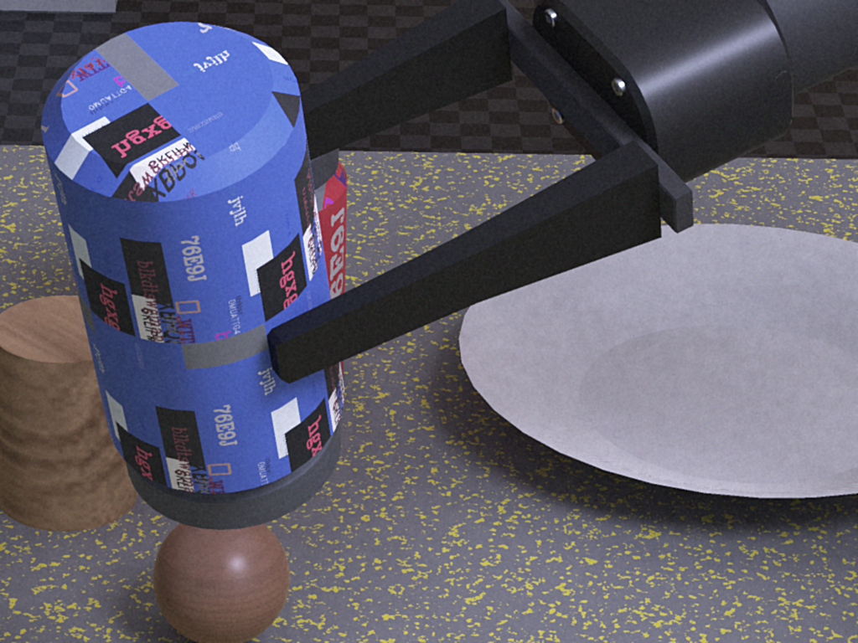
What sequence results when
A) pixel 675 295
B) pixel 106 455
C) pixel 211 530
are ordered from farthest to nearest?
pixel 675 295, pixel 106 455, pixel 211 530

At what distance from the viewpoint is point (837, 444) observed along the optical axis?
3.914 feet

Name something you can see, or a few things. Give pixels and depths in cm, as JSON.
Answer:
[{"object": "cylinder", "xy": [55, 423], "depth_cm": 111.6}]

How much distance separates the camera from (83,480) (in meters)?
1.13

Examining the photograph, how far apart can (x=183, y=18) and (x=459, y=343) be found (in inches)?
89.91

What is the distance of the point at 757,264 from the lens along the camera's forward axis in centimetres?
128.6

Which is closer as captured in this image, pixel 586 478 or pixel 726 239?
pixel 586 478

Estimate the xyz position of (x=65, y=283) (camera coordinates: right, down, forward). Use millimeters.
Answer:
(-137, -14, 1292)

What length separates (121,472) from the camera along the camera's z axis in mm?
1136

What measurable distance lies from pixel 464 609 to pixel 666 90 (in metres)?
0.25

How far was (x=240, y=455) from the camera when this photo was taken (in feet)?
2.95

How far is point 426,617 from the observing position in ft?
3.59

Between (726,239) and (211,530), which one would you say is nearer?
(211,530)

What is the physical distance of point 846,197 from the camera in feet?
4.52

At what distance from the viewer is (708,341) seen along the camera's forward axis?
4.127 ft

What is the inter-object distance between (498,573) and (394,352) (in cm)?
15.4

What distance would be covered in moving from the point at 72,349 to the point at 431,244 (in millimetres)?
250

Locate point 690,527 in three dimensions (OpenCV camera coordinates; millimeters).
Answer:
(88, 69, 1149)
